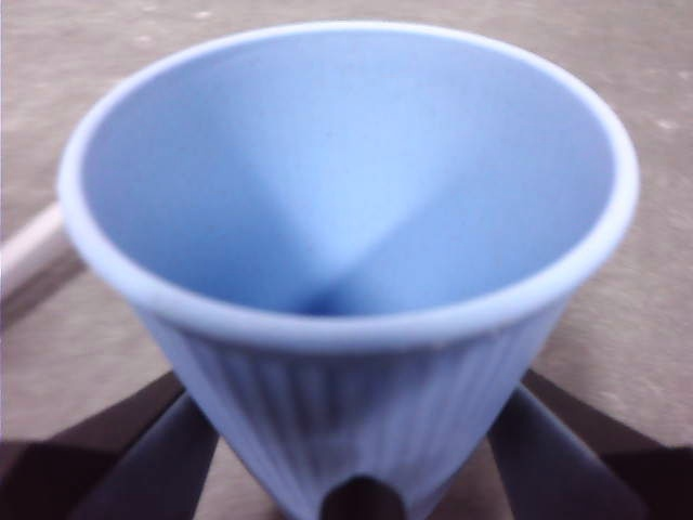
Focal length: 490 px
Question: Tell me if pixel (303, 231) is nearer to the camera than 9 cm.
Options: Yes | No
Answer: No

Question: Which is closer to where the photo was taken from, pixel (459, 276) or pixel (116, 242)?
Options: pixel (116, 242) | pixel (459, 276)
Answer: pixel (116, 242)

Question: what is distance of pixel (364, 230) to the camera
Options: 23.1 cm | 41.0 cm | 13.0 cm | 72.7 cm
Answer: 13.0 cm

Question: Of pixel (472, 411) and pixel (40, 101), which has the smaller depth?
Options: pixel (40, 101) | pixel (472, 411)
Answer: pixel (472, 411)

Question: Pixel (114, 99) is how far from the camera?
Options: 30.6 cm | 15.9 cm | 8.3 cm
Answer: 8.3 cm

